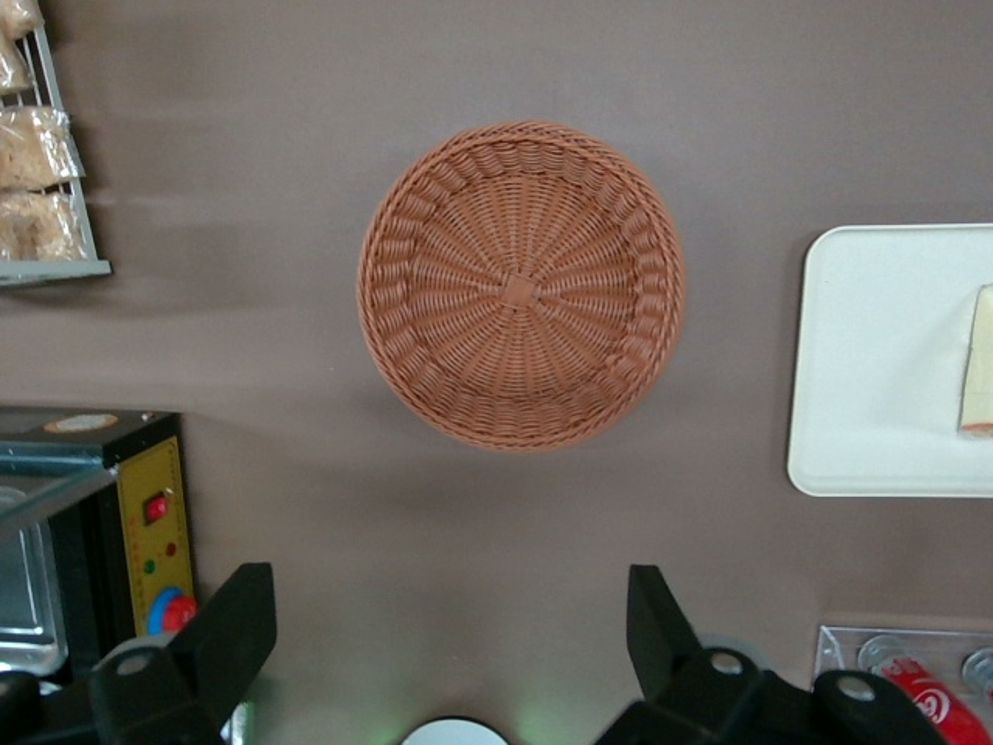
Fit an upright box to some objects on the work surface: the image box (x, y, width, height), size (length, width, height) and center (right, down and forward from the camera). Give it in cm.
- round wicker basket: [358, 121, 326, 331]; [28.3, 28.1, 6.1]; [2.2, -7.3, 56.3] cm

